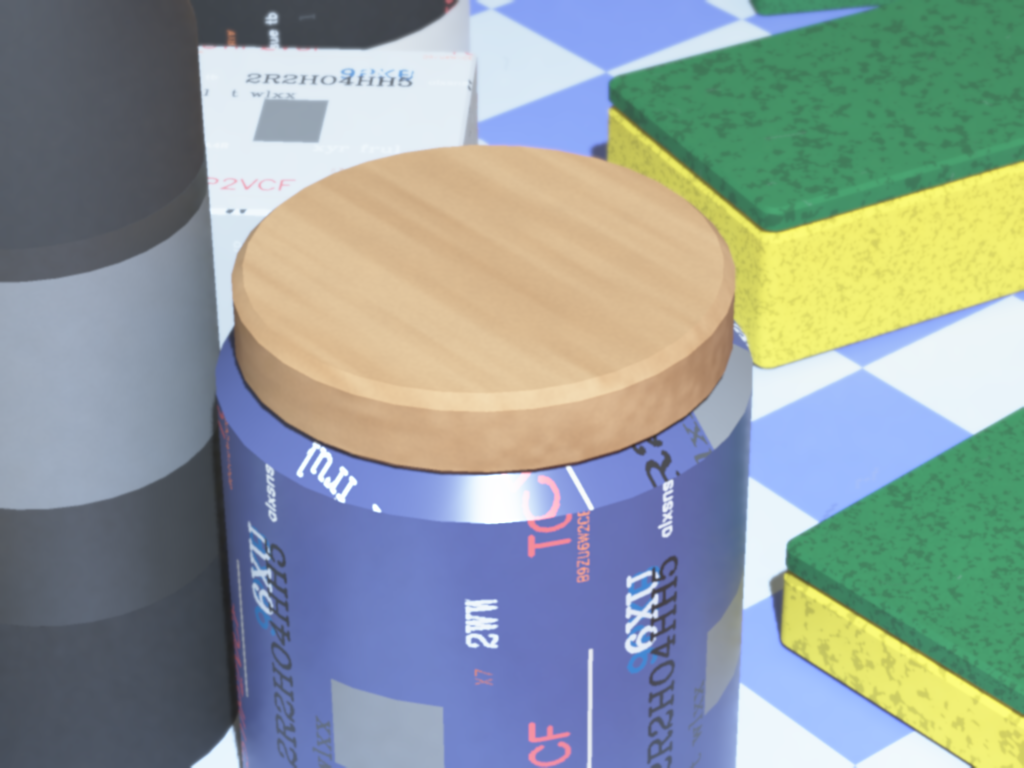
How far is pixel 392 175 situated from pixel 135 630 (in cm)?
9.1

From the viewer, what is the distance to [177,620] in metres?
0.534

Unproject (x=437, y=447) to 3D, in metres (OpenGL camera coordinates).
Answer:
(-0.011, -0.010, -0.463)

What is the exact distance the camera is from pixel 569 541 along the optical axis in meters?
0.470

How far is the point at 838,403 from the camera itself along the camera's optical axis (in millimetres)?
651

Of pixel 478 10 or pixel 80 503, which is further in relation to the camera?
pixel 478 10

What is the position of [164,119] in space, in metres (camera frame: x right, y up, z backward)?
(-0.055, 0.042, -0.486)

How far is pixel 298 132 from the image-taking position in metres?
0.601

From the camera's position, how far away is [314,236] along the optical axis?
1.634 ft

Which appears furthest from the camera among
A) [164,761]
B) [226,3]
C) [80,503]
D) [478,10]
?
[478,10]

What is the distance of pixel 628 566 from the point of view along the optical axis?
1.567 ft

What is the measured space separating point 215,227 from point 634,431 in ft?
0.447

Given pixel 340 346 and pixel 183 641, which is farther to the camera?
pixel 183 641

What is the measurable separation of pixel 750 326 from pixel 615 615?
0.186 m

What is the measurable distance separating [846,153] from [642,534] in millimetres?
203

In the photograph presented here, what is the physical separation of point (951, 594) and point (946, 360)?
120mm

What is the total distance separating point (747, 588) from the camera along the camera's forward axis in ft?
1.958

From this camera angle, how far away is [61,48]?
46.9 centimetres

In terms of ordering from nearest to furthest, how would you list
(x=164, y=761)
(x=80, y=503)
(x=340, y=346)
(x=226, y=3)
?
(x=340, y=346), (x=80, y=503), (x=164, y=761), (x=226, y=3)

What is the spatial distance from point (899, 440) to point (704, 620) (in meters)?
0.151

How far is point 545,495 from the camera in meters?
0.467

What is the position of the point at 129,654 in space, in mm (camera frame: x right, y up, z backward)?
(-66, -47, -531)
